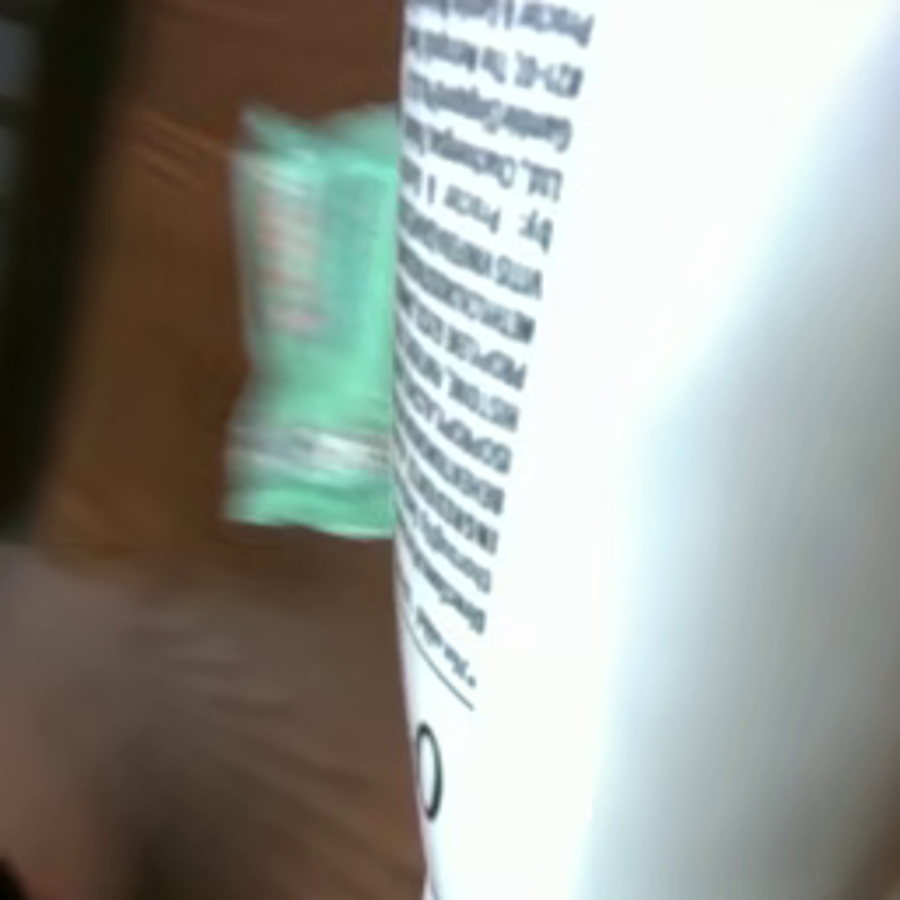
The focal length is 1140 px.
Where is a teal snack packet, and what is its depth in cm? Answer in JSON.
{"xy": [316, 169], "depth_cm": 31.4}
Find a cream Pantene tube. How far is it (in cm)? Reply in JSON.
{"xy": [828, 225], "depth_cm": 5.6}
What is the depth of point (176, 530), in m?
0.433
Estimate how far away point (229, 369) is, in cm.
40.3
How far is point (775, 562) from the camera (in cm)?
6.1
